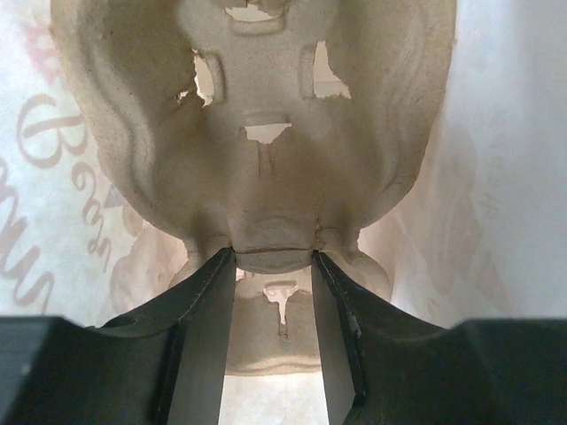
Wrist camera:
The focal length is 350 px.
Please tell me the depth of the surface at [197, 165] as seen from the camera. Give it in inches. 5.8 inches.
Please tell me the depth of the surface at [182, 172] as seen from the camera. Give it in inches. 5.7 inches.
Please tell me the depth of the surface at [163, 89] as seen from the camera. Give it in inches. 4.8 inches.
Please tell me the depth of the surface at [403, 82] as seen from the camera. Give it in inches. 4.4 inches.
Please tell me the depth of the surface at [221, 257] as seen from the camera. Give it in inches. 5.1 inches.
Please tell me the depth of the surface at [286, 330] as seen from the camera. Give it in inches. 6.4 inches.
